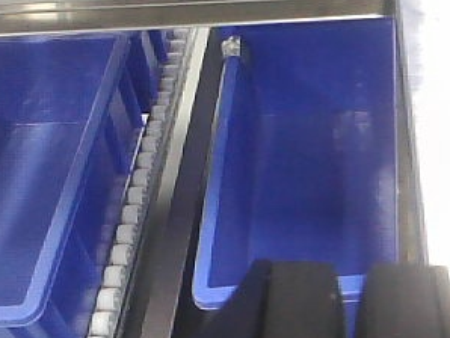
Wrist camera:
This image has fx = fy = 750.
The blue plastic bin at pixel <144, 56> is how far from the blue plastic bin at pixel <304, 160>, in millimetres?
My estimate is 292 mm.
